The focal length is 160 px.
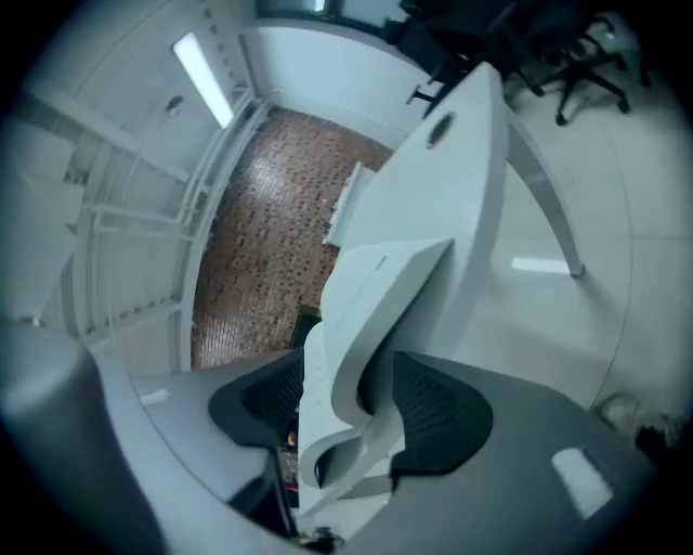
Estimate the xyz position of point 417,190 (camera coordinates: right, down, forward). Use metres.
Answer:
(0.089, -0.106, 0.186)

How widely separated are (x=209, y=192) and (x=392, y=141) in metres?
2.762

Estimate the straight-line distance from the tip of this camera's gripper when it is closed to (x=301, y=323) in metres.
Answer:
0.426

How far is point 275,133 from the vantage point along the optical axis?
1.854 m

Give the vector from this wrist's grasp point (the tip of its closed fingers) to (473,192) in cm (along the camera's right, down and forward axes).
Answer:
(10.0, -11.2, -1.1)

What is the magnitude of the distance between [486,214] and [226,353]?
10.213 ft

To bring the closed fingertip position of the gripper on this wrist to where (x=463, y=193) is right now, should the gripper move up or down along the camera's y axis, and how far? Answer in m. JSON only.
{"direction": "up", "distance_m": 0.116}

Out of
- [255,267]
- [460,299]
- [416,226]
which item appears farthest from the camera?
[255,267]

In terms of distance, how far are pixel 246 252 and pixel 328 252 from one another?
3.727ft

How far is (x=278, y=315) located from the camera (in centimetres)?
217.9

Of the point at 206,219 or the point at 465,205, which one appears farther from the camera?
the point at 206,219

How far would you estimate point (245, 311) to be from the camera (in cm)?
207.9

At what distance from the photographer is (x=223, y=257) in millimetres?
1944

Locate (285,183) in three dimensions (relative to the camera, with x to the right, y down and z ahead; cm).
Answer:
(-85.3, -122.2, 198.8)

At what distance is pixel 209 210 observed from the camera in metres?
1.748

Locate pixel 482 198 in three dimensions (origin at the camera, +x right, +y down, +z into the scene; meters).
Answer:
(0.092, -0.051, 0.087)

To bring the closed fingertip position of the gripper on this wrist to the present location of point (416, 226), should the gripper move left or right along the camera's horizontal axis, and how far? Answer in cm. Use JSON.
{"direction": "right", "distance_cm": 8.1}

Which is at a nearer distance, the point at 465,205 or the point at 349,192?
the point at 465,205

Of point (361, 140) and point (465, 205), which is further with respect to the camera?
point (361, 140)

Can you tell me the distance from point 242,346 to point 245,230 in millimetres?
1721

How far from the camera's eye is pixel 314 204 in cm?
209.7

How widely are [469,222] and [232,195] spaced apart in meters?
2.665

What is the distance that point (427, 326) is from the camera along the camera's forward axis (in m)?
0.102

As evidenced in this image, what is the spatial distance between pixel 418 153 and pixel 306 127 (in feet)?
8.911

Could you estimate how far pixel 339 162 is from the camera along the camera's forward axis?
2078 mm

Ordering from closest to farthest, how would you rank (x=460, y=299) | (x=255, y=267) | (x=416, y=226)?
1. (x=460, y=299)
2. (x=416, y=226)
3. (x=255, y=267)

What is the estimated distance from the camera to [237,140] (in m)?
1.675
